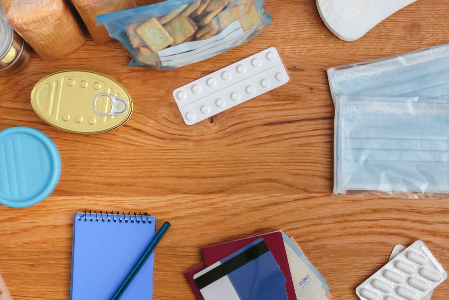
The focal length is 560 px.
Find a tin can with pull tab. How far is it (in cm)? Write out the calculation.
Location: (81, 102)
Edge pixels: (31, 95), (132, 108)
Span in pixels = √((132 - 31)² + (108 - 95)²) = 102 px
Real span ≈ 10.1 cm
Distance from the camera = focal length · real span / span in pixels = 560 · 10.1 / 102 = 55.5 cm
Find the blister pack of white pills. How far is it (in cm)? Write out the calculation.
Location: (230, 86)
Edge pixels: (178, 108), (282, 63)
Span in pixels = √((282 - 178)² + (108 - 63)²) = 113 px
Real span ≈ 12.0 cm
Distance from the camera = focal length · real span / span in pixels = 560 · 12.0 / 113 = 59.5 cm
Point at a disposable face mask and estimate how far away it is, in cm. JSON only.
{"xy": [422, 74], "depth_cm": 59.9}
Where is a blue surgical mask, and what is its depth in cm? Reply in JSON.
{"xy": [419, 123], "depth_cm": 59.0}
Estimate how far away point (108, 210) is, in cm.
57.6
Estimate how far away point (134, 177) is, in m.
0.579
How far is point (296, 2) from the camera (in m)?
0.603
